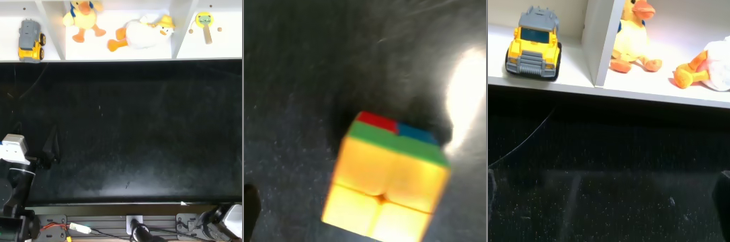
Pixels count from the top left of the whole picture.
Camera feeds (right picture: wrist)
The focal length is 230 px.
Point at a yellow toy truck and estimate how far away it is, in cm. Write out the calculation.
Pixel: (534, 45)
Edges: (530, 76), (541, 9)
Apparent size = sqrt((541 - 530)^2 + (76 - 9)^2) = 68 px
Actual size ≈ 8.2 cm
Depth = focal length * actual size / apparent size = 230 * 8.2 / 68 = 27.7 cm
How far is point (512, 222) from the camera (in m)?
0.226
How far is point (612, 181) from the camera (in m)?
0.294
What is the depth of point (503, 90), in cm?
40.5
